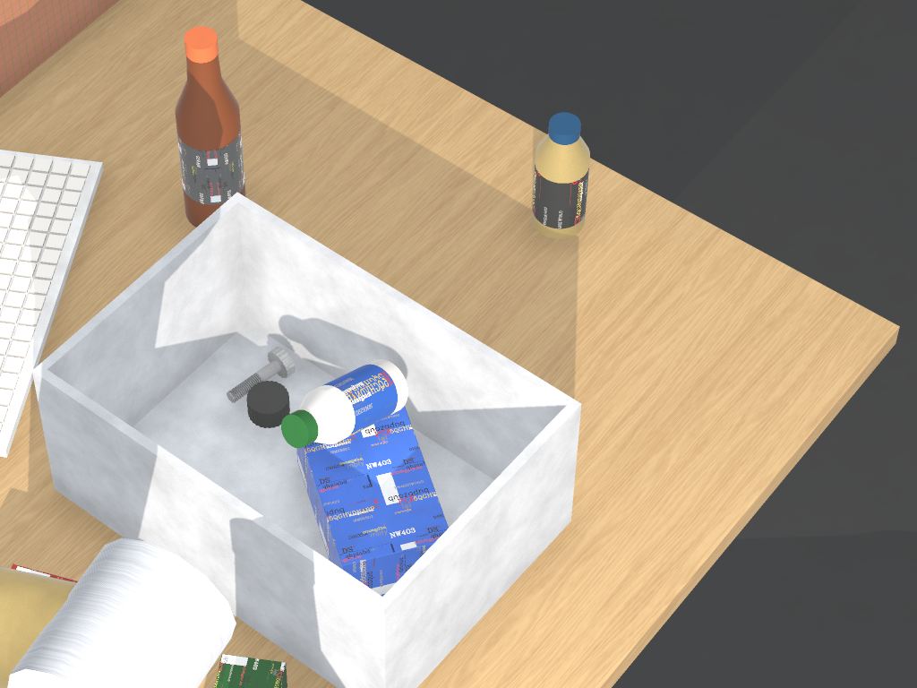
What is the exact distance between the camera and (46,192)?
2.41 metres

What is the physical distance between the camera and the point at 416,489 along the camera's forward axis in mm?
2127

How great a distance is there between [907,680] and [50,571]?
122.2 centimetres

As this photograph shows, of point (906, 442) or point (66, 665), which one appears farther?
point (906, 442)

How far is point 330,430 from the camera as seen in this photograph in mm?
2085

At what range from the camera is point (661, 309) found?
2347 mm

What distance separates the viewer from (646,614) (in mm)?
2132

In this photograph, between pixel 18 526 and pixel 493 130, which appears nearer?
pixel 18 526

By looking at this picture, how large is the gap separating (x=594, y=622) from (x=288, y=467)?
312 millimetres

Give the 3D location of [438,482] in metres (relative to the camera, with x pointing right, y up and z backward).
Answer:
(-0.018, -0.124, -2.213)

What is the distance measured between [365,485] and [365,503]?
1.9 centimetres

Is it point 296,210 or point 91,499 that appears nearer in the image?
point 91,499

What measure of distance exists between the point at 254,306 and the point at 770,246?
4.129 feet

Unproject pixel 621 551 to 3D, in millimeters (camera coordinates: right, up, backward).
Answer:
(143, -182, -2173)

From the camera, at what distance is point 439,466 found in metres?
2.22

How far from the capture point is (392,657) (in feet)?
6.55

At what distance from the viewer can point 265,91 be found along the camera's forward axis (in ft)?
8.27
